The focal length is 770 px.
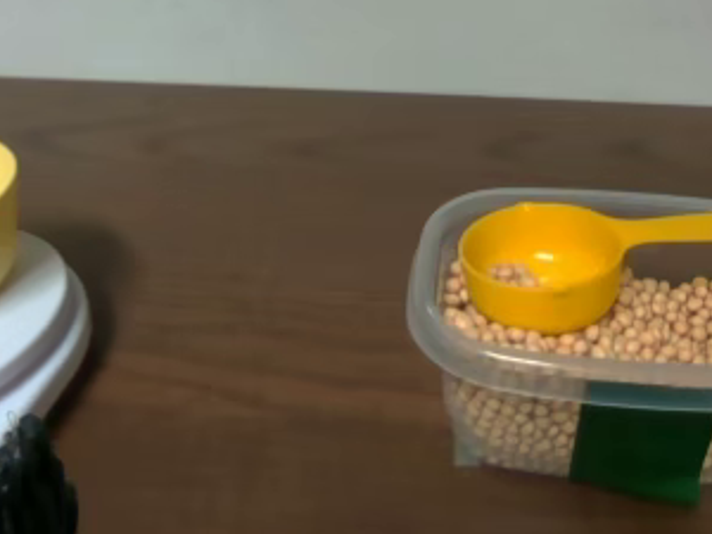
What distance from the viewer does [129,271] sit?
1.398 feet

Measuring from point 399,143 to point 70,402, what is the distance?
282 millimetres

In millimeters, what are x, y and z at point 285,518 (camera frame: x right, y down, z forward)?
(-25, 92, 292)

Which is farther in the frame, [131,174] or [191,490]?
[131,174]

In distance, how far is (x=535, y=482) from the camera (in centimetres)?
29.6

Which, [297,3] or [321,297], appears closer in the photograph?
[321,297]

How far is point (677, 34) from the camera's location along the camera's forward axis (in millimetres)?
541

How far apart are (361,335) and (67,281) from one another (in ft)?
0.44

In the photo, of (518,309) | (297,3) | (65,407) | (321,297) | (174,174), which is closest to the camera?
(518,309)

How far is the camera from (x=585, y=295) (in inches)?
11.03

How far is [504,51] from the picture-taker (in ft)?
1.88

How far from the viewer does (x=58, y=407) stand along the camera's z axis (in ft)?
1.13

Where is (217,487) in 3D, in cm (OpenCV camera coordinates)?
(-5.2, 8.4, 30.5)

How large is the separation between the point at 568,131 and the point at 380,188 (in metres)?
0.15

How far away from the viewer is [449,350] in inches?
10.19

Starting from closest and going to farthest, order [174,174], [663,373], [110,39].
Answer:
[663,373]
[174,174]
[110,39]

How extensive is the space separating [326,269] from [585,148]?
21.7cm

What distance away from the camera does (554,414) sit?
0.26m

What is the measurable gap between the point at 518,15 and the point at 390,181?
0.578 feet

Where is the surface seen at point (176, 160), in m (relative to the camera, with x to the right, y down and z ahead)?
(-0.119, -0.073, 0.529)

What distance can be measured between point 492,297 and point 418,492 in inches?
3.10

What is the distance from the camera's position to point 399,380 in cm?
34.5

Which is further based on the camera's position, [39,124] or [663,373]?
[39,124]
